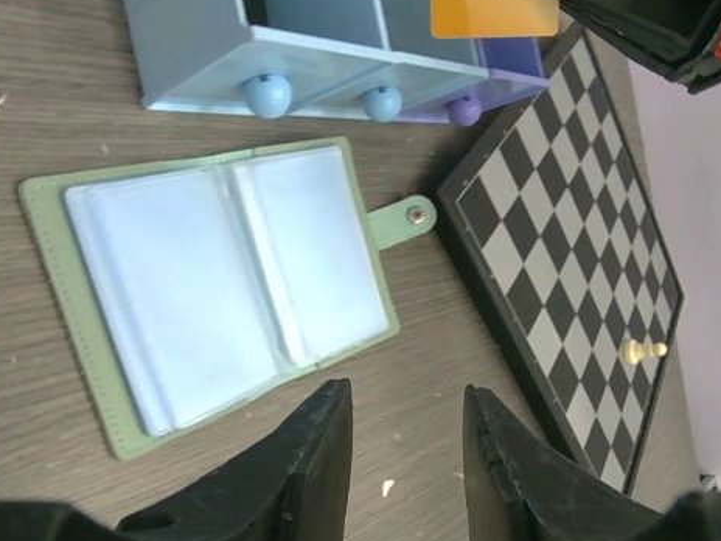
left/right distance from the fingertips to the gold-orange card
Use cm. Leave out the unit. Use signs: + is right.
3.3
How far does the green cover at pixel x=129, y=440 sit from the gripper fingertips in cm? Leave out the unit.
14.2
How far ahead of the fingertips is the gold-orange card, measured along the gripper's pointing direction in cm? Leave out the unit.
19.2
